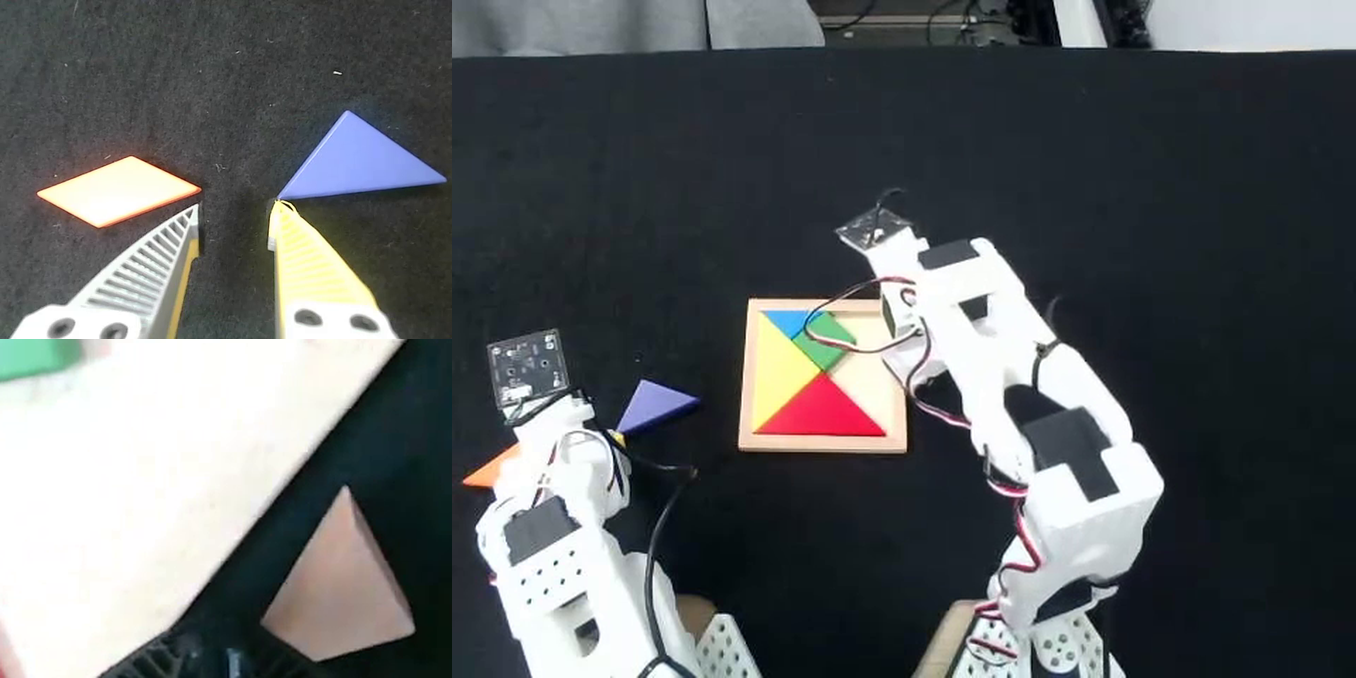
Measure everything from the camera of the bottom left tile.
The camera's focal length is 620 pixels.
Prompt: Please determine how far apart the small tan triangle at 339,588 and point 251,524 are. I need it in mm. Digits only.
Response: 21

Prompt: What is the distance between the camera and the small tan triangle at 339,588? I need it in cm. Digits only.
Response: 10.9

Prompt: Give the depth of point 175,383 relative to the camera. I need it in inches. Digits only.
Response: 3.8

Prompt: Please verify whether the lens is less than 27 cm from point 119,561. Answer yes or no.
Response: Yes

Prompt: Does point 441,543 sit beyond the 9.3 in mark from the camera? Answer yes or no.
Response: No

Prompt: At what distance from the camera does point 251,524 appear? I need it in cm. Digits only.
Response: 10.3

